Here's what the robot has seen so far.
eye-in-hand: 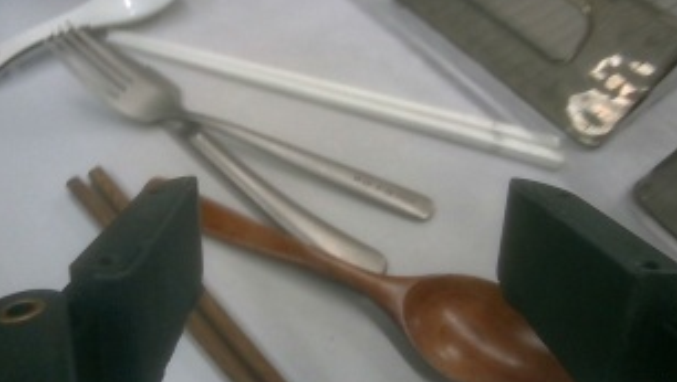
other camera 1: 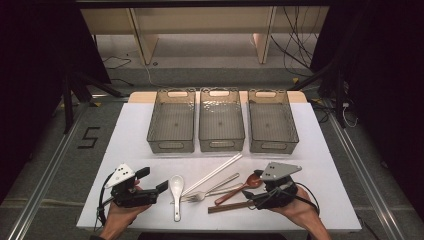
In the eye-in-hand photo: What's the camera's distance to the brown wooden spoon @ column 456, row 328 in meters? 0.177
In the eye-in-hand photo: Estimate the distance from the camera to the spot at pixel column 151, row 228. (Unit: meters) 0.074
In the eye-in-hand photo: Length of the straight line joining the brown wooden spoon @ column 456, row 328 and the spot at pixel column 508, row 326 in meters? 0.017
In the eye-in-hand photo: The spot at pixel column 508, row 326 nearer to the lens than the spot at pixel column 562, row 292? No
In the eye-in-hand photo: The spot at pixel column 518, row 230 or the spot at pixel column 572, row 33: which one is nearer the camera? spot at pixel column 518, row 230
